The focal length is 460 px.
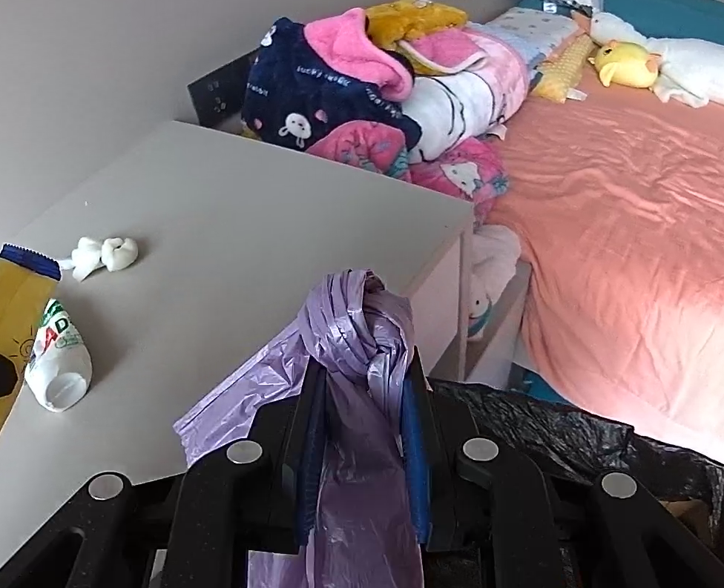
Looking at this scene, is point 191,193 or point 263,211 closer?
point 263,211

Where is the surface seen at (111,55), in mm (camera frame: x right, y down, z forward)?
(-351, -323, 499)

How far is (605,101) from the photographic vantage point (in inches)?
41.00

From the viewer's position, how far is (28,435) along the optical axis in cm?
28.7

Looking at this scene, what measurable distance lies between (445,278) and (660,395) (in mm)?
637

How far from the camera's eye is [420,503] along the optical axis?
7.4 cm

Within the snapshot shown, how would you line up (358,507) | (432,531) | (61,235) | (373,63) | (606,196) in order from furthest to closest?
(606,196)
(373,63)
(61,235)
(358,507)
(432,531)

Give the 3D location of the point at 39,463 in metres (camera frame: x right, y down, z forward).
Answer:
(-0.248, 0.139, 0.271)

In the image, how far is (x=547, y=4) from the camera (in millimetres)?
1413

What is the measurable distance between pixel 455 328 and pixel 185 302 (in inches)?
11.57

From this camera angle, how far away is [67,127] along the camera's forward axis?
495 mm

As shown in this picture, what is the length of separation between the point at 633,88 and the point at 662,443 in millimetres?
1199

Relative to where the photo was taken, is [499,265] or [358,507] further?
[499,265]

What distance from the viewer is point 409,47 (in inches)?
28.42

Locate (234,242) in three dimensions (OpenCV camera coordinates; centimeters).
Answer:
(-11.8, -4.7, 40.8)

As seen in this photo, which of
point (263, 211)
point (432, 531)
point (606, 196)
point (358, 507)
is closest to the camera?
point (432, 531)

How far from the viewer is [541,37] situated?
3.775 ft

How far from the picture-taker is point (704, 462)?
0.274 metres

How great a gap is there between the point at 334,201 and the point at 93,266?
0.817ft

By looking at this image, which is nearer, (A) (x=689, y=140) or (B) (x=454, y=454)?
(B) (x=454, y=454)

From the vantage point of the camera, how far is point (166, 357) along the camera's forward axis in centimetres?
32.9

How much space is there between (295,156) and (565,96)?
3.071 ft

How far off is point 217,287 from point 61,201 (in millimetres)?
350
